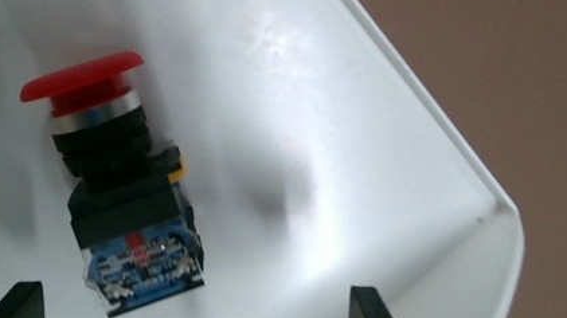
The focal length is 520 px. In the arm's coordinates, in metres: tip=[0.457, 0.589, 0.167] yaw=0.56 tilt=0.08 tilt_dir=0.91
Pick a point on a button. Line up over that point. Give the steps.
Button: pixel (113, 188)
Going straight down, the gripper lands at: (201, 292)
Gap right in the image ≈ -0.026 m
Gap up in the image ≈ 0.035 m
Image right, in the arm's axes = (cos(yaw), sin(yaw)) = (cos(0.56), sin(0.56)) = (0.847, 0.531)
Image up, in the arm's axes = (-sin(yaw), cos(yaw)) = (-0.531, 0.847)
Move = gap right * image right + gap up * image up = -0.026 * (0.847, 0.531) + 0.035 * (-0.531, 0.847) = (-0.041, 0.016) m
Goal = tip + move = (0.457, 0.589) + (-0.041, 0.016) = (0.416, 0.605) m
Length of the move = sqrt((-0.041)^2 + 0.016^2) = 0.044 m
Lined up to begin with (within 0.02 m)? 0.044 >= 0.02, so no
